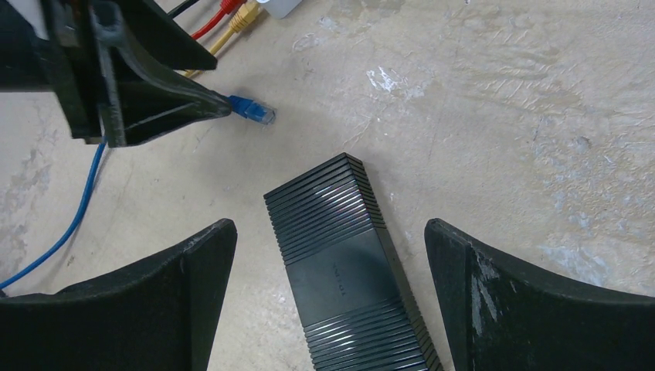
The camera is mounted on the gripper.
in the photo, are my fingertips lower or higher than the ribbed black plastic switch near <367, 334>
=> Higher.
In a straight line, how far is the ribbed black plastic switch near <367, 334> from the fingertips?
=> Approximately 2.6 in.
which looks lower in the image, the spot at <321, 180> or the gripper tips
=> The gripper tips.
